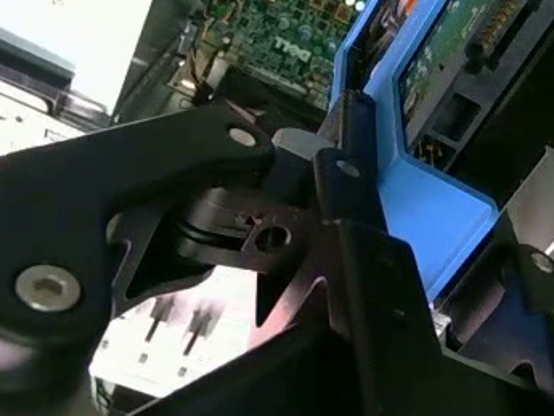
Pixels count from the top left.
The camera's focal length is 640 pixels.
What is the distance between the camera and the surface at [182, 240] in m? around 0.107 m
Give me the range from the camera to the surface at [501, 145]. Give it in m. around 0.131 m
Is the surface at [423, 93] at a shallower depth than the surface at [252, 18]? Return a boolean. true
How far away does the surface at [511, 384] sit from the point where this was shot in m? around 0.088 m
Measure how far the surface at [501, 145] and the surface at [182, 240] are from each other. Give it in m. around 0.070 m
